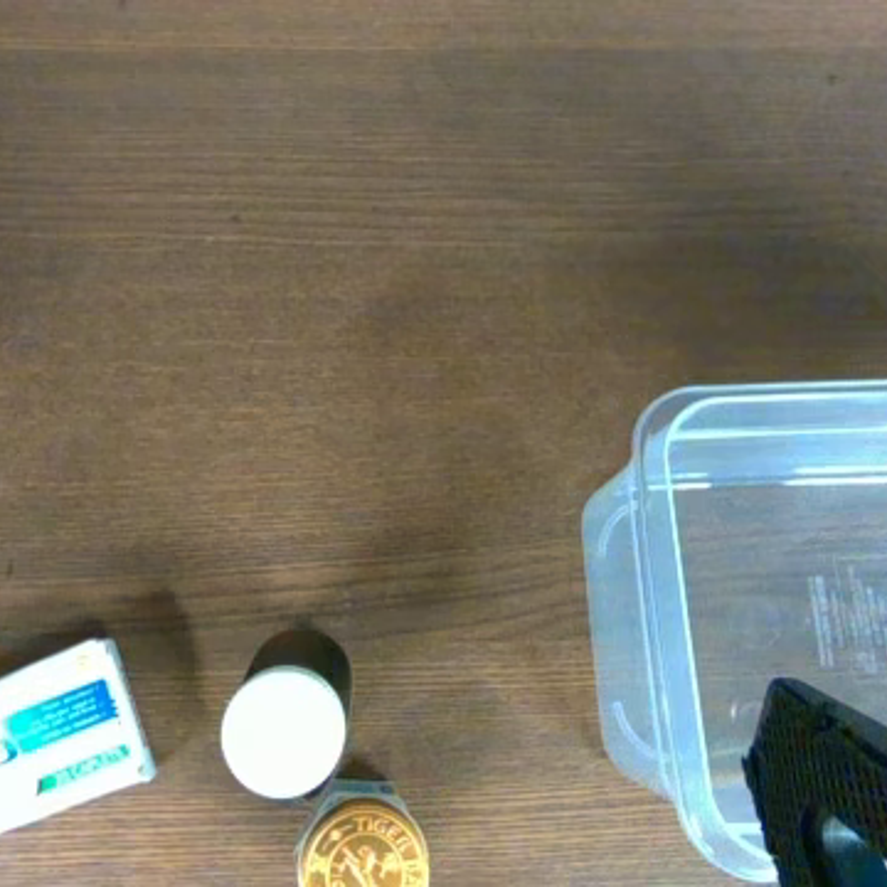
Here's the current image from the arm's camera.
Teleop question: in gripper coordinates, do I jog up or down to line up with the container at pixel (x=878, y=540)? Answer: Down
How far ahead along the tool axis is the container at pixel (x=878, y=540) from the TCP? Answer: About 205 mm
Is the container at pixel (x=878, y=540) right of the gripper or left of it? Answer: Right
